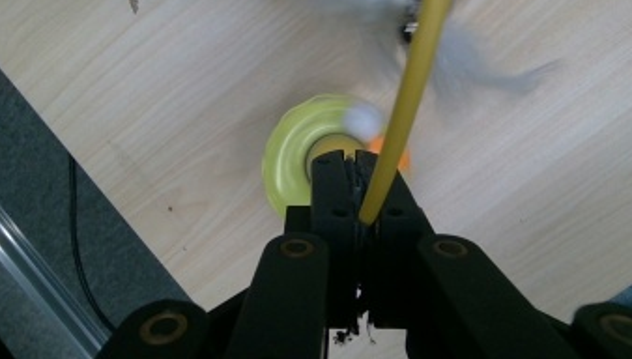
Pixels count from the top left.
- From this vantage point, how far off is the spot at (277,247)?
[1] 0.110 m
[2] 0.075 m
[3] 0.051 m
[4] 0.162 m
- [2] 0.075 m
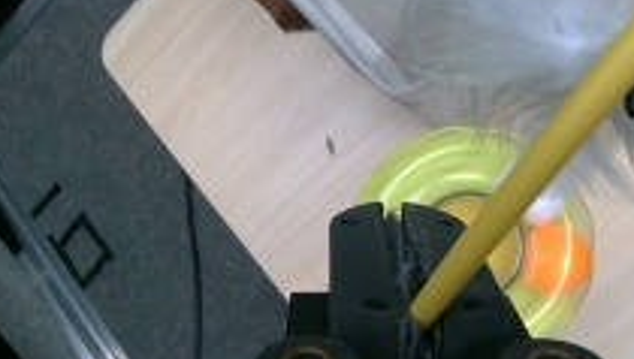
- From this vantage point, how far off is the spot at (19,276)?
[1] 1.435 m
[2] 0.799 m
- [1] 1.435 m
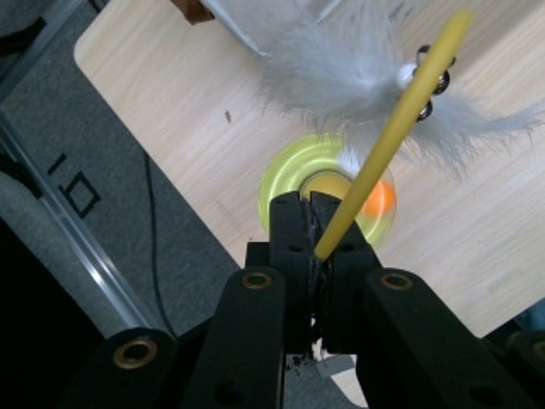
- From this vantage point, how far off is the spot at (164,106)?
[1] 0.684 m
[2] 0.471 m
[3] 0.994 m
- [2] 0.471 m
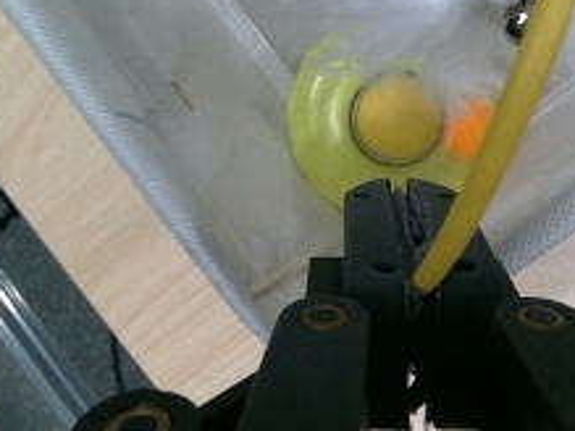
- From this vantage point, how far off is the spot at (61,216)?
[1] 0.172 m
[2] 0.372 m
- [2] 0.372 m
